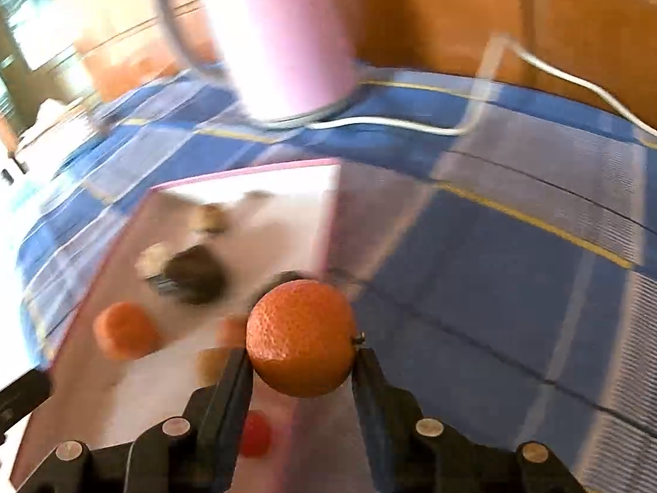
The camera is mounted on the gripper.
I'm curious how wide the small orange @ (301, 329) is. About 33 millimetres
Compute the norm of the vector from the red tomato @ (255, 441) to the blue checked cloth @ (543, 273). About 197 millimetres
